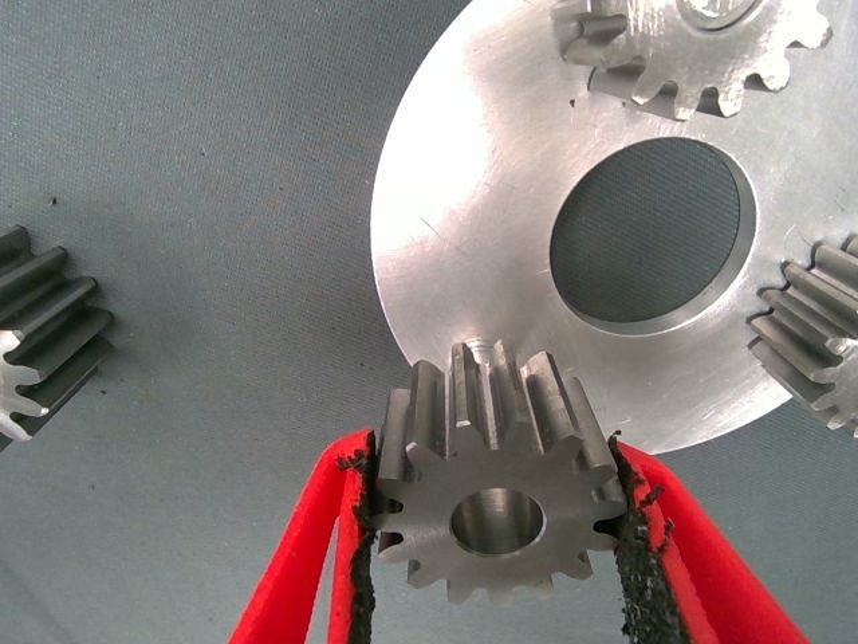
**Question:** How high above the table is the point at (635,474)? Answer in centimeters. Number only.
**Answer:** 7.1

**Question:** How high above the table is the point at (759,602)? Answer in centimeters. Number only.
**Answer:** 9.3

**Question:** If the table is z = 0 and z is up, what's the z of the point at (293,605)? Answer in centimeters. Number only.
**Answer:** 9.1

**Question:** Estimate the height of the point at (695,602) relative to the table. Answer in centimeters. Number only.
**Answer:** 9.0

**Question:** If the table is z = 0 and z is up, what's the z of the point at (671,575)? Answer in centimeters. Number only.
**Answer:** 8.6

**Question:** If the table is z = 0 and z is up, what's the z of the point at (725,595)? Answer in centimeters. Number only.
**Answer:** 9.1

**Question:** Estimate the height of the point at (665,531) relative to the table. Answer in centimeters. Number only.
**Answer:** 8.1

